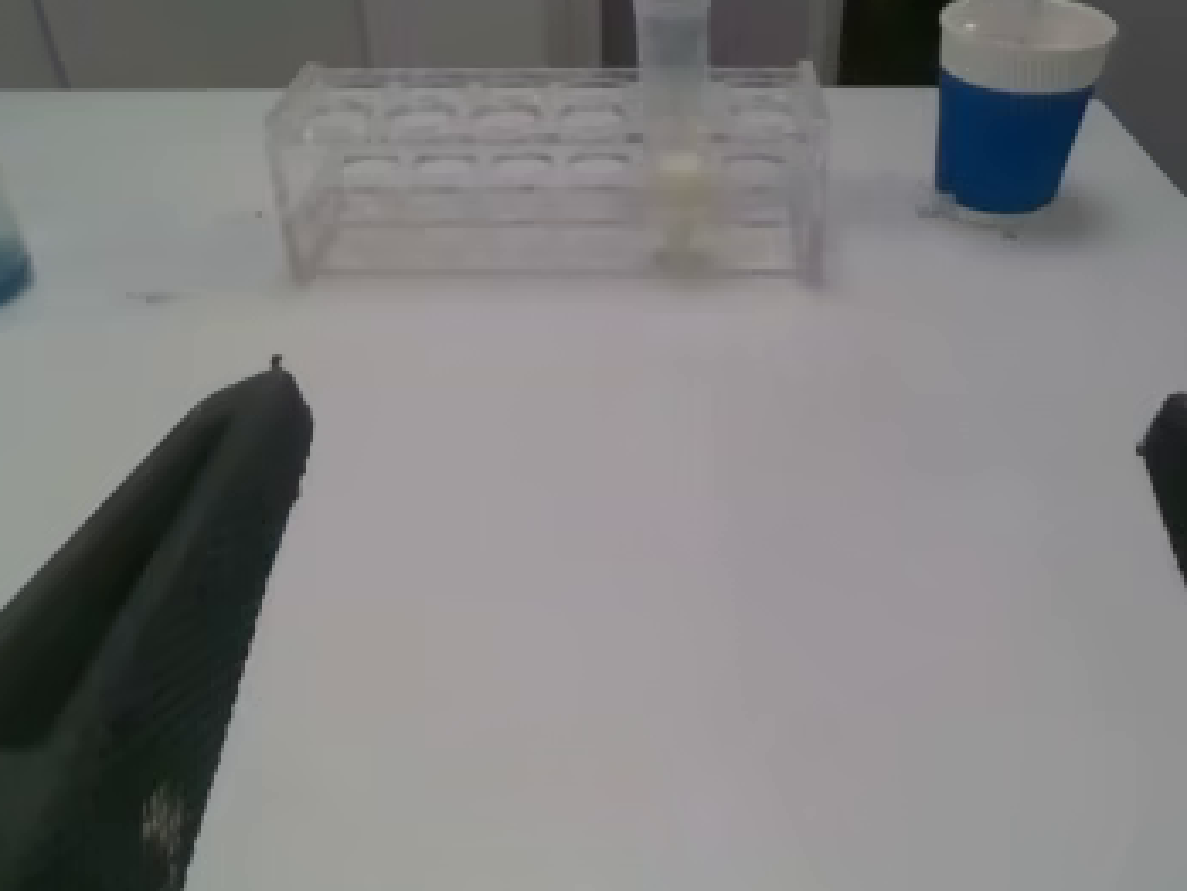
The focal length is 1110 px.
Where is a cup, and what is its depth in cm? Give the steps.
Location: (1025, 42)
Opposite edges: (938, 68), (1079, 120)
Span in the image = sqrt((1079 - 938)^2 + (120 - 68)^2) = 150 px
Real span: about 6.8 cm
Distance = focal length * real span / span in the image = 1110 * 6.8 / 150 = 50.3 cm
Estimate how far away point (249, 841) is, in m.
0.28
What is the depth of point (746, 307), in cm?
47.7
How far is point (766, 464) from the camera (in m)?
0.40
